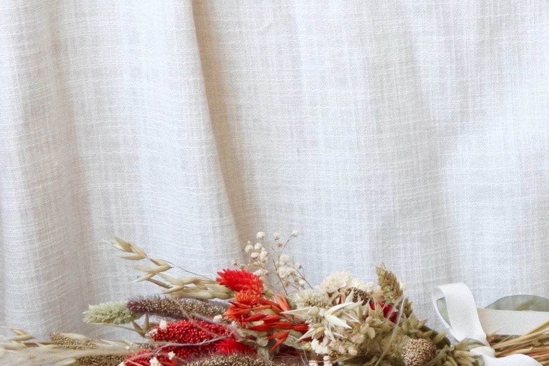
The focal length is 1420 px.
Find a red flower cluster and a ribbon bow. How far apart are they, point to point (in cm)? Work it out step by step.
Red flower cluster: pixel (195, 340), depth ~ 100.2 cm
Ribbon bow: pixel (510, 363), depth ~ 99.9 cm
Difference in the image plane ~ 22.2 cm
Depth difference = 100.2 - 99.9 = 0.3 cm
Total distance = sqrt(difference in the image plane**2 + depth difference**2) = sqrt(22.2**2 + 0.3**2) = 22.2 cm
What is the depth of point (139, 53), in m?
1.209
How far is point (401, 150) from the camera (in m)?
1.233
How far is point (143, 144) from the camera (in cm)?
123.0
